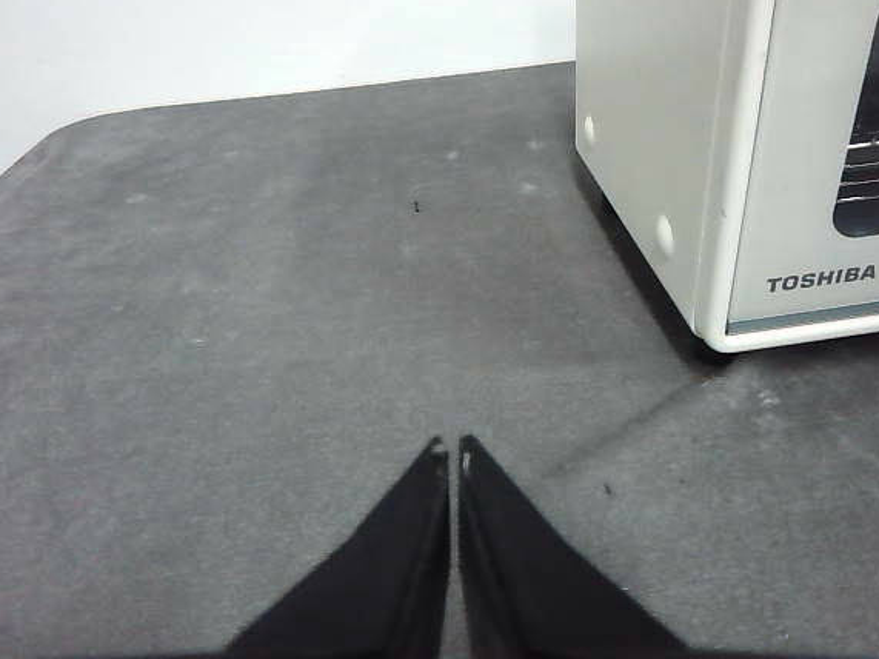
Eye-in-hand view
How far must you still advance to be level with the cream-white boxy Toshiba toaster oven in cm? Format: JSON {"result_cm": 10.2}
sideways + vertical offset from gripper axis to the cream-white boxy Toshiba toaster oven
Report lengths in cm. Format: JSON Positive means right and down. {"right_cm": 8.8, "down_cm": -6.4}
